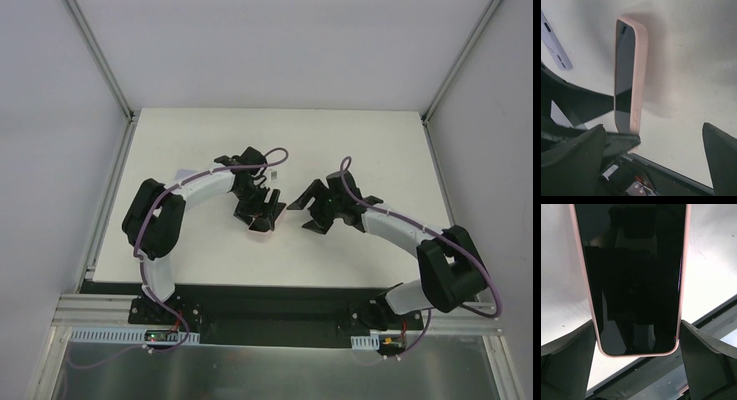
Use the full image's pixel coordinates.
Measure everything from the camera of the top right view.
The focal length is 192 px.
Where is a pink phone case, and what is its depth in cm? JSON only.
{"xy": [637, 72], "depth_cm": 17.9}
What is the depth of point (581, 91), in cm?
24.7
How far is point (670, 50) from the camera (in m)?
0.193
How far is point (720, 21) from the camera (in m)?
0.142
